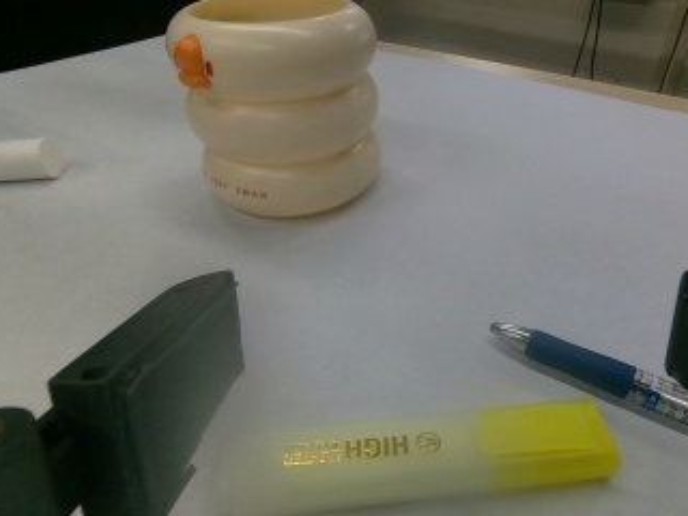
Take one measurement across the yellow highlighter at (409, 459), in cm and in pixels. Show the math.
Physical size ≈ 12.3 cm
Opposite edges: (218, 480), (611, 437)
Size in the image = √((611 - 218)² + (480 - 437)²) = 395 px
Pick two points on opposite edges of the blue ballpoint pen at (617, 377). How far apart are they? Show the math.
Physical size ≈ 1.2 cm
Opposite edges: (610, 395), (624, 363)
Size in the image = √((624 - 610)² + (395 - 363)²) = 35 px
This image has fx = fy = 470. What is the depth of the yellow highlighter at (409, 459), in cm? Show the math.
Depth = focal length · physical size / size in the image = 470 · 12.3 / 395 = 14.6 cm
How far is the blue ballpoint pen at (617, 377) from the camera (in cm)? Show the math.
Depth = focal length · physical size / size in the image = 470 · 1.2 / 35 = 16.1 cm
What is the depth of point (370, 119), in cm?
25.1
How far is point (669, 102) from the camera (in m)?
0.457
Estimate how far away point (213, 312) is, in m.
0.076
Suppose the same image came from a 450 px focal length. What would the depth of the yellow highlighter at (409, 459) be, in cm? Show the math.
Depth = focal length · physical size / size in the image = 450 · 12.3 / 395 = 14.0 cm
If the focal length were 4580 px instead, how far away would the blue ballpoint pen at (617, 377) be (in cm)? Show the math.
Depth = focal length · physical size / size in the image = 4580 · 1.2 / 35 = 157.0 cm
